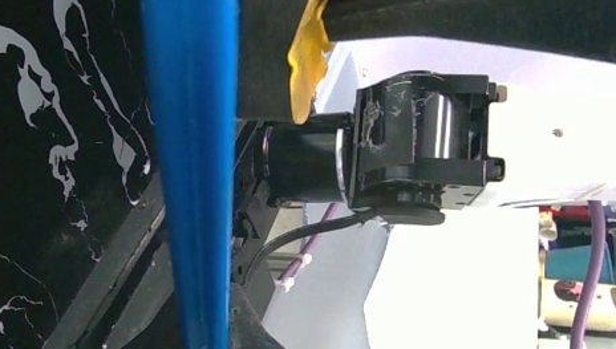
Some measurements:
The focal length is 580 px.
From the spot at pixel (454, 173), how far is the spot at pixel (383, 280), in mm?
Straight line: 429 mm.
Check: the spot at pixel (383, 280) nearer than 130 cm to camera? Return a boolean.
True
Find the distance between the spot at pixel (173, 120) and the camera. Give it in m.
About 0.048 m from the camera.
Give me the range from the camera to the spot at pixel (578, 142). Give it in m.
Roughly 0.346 m.
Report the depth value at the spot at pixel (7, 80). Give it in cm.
About 20.9 cm from the camera.
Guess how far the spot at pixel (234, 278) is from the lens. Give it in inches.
I'd say 14.5 in.
